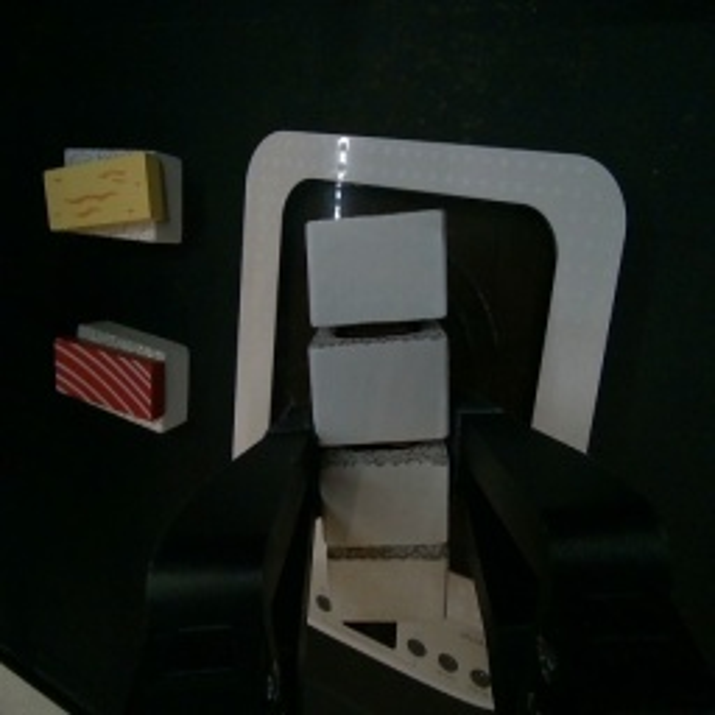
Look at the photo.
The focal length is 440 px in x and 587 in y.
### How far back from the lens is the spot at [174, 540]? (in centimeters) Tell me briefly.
7.6 centimetres or so.

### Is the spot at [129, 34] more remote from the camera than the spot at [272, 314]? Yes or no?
yes

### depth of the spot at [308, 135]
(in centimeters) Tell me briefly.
About 18.7 centimetres.

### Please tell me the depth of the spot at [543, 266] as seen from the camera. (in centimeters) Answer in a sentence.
That's 16.8 centimetres.

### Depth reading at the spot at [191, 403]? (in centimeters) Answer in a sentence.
That's 26.7 centimetres.

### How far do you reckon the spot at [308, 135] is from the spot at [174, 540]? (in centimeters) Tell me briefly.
Around 14.7 centimetres.

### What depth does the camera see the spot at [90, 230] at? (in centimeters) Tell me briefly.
Depth: 24.9 centimetres.

